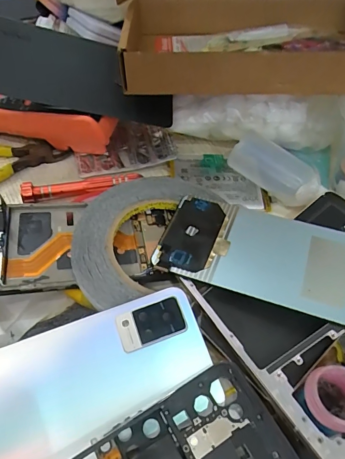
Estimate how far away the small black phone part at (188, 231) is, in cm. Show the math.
Edge pixels: (199, 198), (168, 270)
Actual size ≈ 5.3 cm
Apparent size = √((199 - 168)² + (270 - 198)²) = 78 px
Focal length ≈ 370 px
Distance from the camera = focal length · actual size / apparent size = 370 · 5.3 / 78 = 25.1 cm
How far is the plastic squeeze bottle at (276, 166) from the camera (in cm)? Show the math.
Edge pixels: (236, 144), (316, 199)
Actual size ≈ 8.0 cm
Apparent size = √((316 - 236)² + (199 - 144)²) = 97 px
Distance from the camera = focal length · actual size / apparent size = 370 · 8.0 / 97 = 30.5 cm
